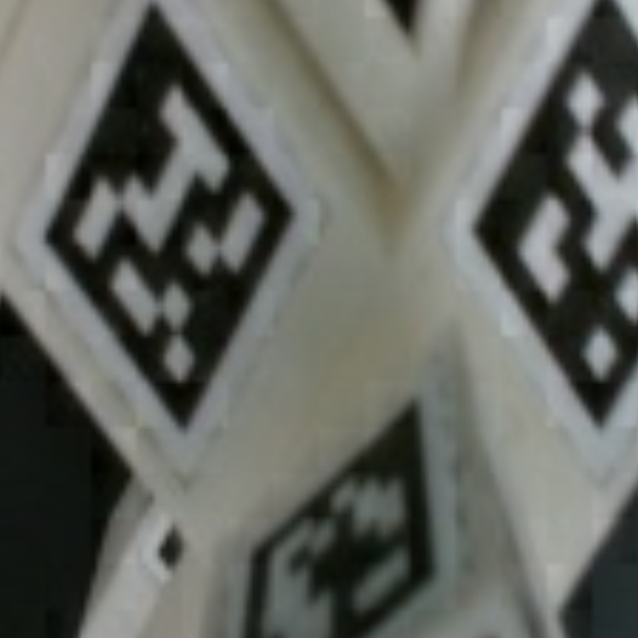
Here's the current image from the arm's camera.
Compare the depth of pixel [14, 447] and pixel [82, 207]; which is closer to the camera?

pixel [82, 207]

What's the camera depth reading for pixel [48, 390], in meters? Just the number.

0.204

Along the optical axis, what's the offset from pixel [333, 595] to pixel [424, 168], in meters? Just the number.

0.023

Find the depth of pixel [606, 14]. Answer in meters. Just the number.

0.095

What distance is pixel [196, 361] from the camera at, in meters? Just the number.

0.103

